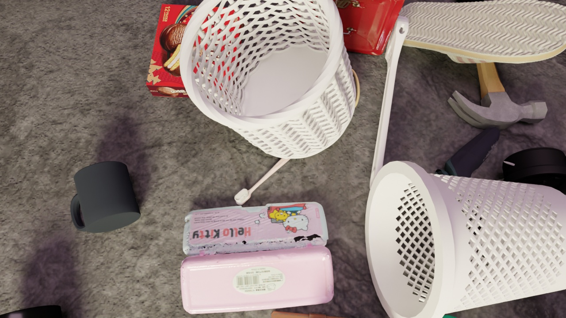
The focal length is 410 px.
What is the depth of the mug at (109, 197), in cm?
57.0
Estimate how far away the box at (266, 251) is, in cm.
54.5
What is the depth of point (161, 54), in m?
0.644
